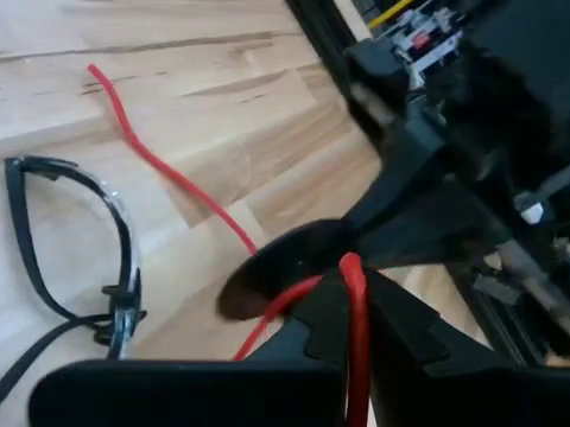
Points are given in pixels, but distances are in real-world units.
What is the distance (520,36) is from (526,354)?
513mm

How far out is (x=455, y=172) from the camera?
0.168 metres

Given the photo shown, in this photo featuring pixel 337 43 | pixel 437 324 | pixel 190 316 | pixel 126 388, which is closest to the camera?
pixel 126 388

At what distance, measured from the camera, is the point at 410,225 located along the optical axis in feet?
0.554

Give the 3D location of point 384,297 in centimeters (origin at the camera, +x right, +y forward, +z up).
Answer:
(2.1, 8.0, -1.8)

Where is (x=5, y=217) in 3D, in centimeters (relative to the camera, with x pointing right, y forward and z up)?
(-13.5, 19.2, -0.2)

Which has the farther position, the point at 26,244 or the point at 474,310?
the point at 474,310

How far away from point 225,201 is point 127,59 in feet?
0.388

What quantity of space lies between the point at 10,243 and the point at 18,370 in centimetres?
6.1

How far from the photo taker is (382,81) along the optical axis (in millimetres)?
195

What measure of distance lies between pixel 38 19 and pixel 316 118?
24.6 centimetres

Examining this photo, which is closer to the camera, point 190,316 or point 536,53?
point 536,53

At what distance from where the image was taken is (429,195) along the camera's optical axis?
0.559ft

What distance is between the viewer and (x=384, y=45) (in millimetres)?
201

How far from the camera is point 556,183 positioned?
0.161m

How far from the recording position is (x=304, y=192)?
0.346 m

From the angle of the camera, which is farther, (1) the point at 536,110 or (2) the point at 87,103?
(2) the point at 87,103

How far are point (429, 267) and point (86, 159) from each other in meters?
0.374

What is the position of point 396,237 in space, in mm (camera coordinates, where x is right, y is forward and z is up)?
(50, 169, -11)

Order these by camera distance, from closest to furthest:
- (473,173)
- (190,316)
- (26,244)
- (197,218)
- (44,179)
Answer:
(473,173), (26,244), (44,179), (190,316), (197,218)

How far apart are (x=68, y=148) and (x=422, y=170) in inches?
7.60

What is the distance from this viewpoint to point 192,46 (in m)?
0.321

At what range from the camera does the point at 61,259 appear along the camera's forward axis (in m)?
0.201
